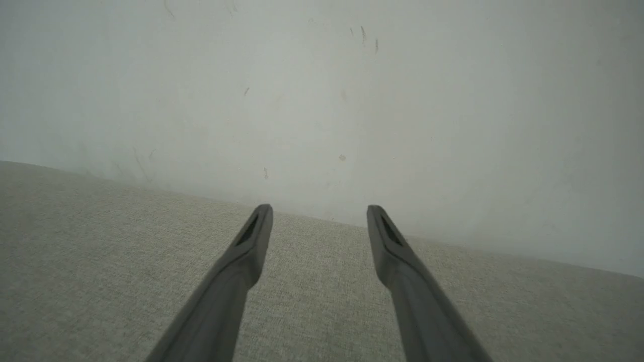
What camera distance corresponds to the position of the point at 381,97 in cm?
30.9

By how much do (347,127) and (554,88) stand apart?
0.235 metres

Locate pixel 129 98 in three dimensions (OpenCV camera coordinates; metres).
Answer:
(-0.322, -0.137, 0.407)

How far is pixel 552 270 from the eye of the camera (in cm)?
25.2

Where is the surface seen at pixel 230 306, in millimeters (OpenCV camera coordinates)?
(-24, 34, 64)

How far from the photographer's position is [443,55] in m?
0.273

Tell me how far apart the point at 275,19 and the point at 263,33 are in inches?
0.89

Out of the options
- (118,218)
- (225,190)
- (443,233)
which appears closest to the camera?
(118,218)

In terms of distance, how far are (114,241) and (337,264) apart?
0.683 ft

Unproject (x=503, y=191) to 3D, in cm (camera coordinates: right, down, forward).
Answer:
(24.3, 1.6, 31.9)

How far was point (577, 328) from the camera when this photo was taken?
17.9 centimetres

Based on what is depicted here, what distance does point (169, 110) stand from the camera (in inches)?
15.68

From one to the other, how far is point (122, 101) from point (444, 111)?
1.667ft

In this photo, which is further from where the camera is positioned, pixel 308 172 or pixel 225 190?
pixel 225 190

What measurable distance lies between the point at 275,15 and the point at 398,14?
0.146 metres

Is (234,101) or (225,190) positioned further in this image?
(225,190)

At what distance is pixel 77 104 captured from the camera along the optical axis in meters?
0.443

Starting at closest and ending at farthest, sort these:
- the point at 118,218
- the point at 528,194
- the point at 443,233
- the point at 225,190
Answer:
the point at 118,218
the point at 528,194
the point at 443,233
the point at 225,190

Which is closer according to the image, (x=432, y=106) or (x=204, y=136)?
(x=432, y=106)

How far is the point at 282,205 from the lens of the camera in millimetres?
422

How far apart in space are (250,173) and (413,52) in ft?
0.965

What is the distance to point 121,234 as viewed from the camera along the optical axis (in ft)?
0.772

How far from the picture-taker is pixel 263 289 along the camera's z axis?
188mm
